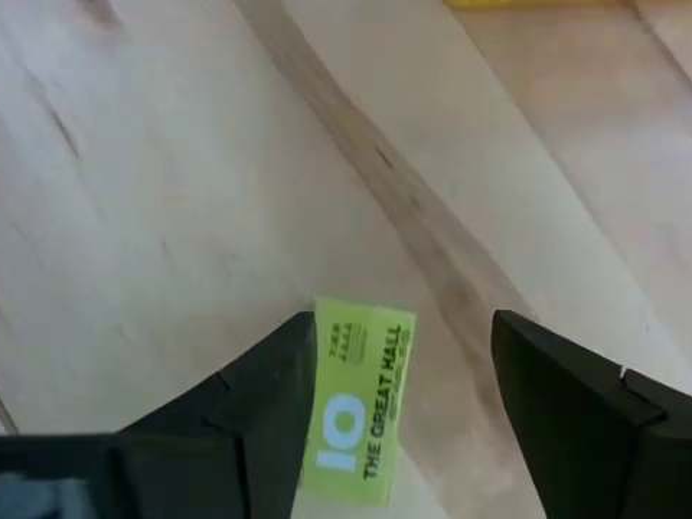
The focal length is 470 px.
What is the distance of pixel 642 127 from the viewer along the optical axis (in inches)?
5.96

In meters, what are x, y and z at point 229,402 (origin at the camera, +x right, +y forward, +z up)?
(-0.016, 0.066, -0.020)

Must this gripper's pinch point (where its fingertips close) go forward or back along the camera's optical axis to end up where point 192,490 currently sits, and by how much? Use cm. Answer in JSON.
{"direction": "back", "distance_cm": 6.3}

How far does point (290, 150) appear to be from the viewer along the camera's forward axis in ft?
0.480

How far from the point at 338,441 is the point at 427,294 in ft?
0.168

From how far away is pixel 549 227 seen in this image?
0.150 meters

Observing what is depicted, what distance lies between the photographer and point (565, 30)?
0.498 ft

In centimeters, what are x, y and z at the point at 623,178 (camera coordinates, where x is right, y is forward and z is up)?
(9.3, 15.1, 2.7)

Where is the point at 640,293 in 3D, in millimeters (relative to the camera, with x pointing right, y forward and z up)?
(99, 151, -11)

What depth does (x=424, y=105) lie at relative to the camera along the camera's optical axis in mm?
149

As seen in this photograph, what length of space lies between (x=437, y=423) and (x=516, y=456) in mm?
29

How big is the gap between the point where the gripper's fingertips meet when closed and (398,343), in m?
0.030

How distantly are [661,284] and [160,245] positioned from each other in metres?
0.162

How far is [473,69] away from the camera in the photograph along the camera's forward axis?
150 millimetres

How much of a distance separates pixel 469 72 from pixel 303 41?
0.178 ft

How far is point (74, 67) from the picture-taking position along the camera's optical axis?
145mm

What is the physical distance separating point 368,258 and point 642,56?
0.116m

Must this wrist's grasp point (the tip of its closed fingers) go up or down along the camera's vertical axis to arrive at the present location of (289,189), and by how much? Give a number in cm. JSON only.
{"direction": "up", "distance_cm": 4.0}

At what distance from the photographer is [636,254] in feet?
0.496

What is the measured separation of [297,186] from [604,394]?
0.104 m

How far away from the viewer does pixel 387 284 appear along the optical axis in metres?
0.145

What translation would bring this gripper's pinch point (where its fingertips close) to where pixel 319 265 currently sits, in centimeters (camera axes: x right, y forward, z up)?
(-2.5, 3.6, 1.7)
